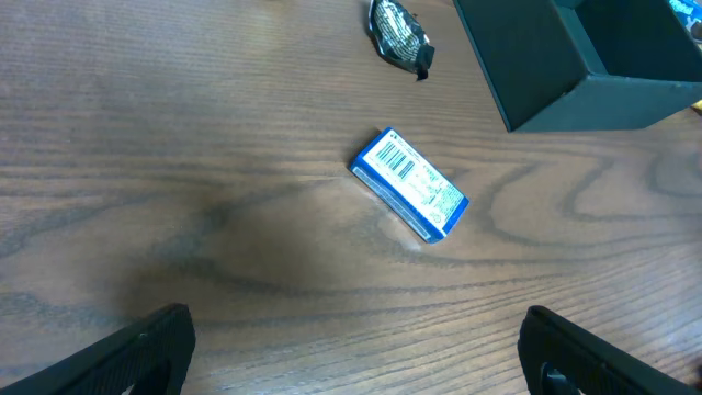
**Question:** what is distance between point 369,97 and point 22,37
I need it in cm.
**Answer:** 21.4 cm

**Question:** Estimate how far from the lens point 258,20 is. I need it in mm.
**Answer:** 266 mm

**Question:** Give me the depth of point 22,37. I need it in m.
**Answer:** 0.202 m

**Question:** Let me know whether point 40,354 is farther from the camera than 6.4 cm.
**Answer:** yes

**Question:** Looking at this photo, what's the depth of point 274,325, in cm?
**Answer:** 19.2 cm

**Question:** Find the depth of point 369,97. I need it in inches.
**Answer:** 10.8 in

